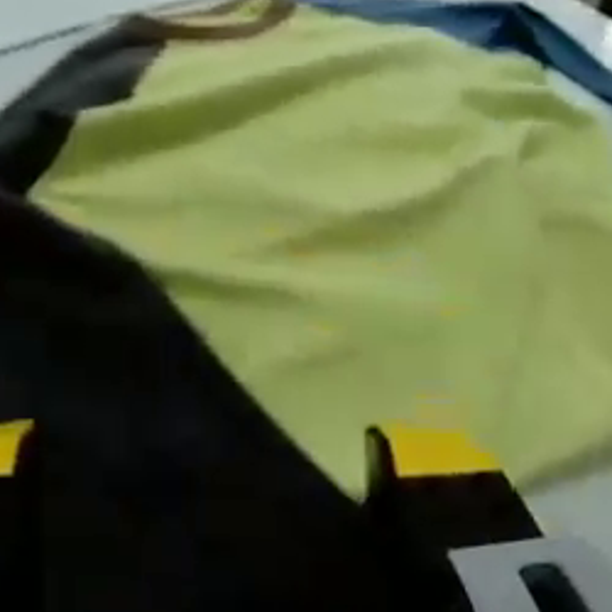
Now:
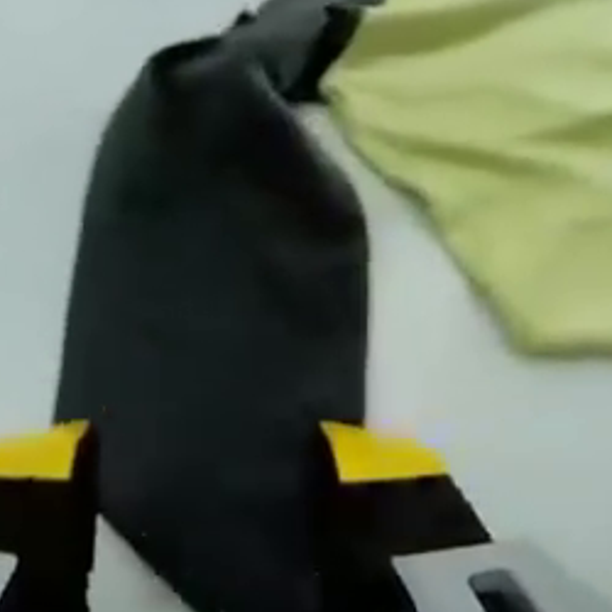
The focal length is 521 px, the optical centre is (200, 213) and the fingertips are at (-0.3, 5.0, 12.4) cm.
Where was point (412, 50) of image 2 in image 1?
[144, 150]
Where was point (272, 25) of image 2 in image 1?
out of view
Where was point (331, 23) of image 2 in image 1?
[41, 132]
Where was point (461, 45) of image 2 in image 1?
[210, 138]
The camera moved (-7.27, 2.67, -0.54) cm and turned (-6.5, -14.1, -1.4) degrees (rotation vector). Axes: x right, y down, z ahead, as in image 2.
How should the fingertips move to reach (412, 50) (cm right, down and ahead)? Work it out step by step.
In image 1: (144, 150)
Lens distortion: too large to triangulate
Depth by eye ≈ 23.7 cm
Right of the camera ≈ 10.6 cm
Down from the camera ≈ -8.2 cm
From the fingertips = (right, down, depth) − fingertips = (10.6, -8.2, 23.7) − (-0.3, 5.0, 12.4) = (10.9, -13.2, 11.3) cm
Between the fingers? no
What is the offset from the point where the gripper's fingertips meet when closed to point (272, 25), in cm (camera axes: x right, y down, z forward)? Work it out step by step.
In image 1: out of view, so can't triangulate
Depth by eye ≈ 25.3 cm
Right of the camera ≈ 3.7 cm
Down from the camera ≈ -9.6 cm
From the fingertips = (right, down, depth) − fingertips = (3.7, -9.6, 25.3) − (-0.3, 5.0, 12.4) = (4.0, -14.6, 12.9) cm
Between the fingers? no
